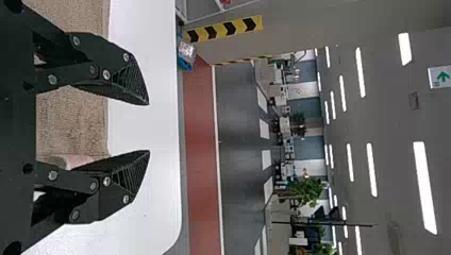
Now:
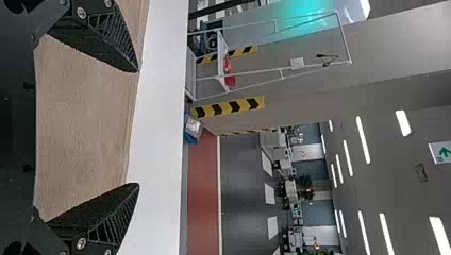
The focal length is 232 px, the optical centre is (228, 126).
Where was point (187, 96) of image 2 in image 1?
[178, 17]
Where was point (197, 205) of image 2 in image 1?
[194, 133]
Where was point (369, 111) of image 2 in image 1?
[372, 34]
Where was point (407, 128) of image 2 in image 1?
[409, 55]
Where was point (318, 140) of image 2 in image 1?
[314, 78]
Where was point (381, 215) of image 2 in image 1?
[368, 145]
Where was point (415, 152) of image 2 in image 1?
[412, 81]
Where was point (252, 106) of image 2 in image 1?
[249, 28]
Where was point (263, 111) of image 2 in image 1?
[261, 33]
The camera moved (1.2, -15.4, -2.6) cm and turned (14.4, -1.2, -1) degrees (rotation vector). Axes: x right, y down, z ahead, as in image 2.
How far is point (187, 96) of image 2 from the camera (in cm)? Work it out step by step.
Match in image 1: (178, 17)
Lens distortion: small
Corrected for the turn = (178, 17) rotated by (-14.4, 1.2, 1) degrees = (188, 81)
Disparity in y = 81 − 96 = -15 px
Pixels from centre = 81 − 126 = -45 px
Depth = (focal length × move down − pixels from centre × move ahead) ÷ disparity = (232 × (-15.4) − (-45) × (-2.6)) ÷ (-15) = (-3572.8 − 117) ÷ (-15) = -3689.8 ÷ (-15) = 246.0 cm
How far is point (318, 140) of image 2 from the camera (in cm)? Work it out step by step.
Match in image 1: (314, 78)
Lens distortion: small
Corrected for the turn = (314, 78) rotated by (-14.4, 1.2, 1) degrees = (318, 138)
Disparity in y = 138 − 140 = -2 px, too small to triangulate
Estimated depth ≈ 1246.6 cm
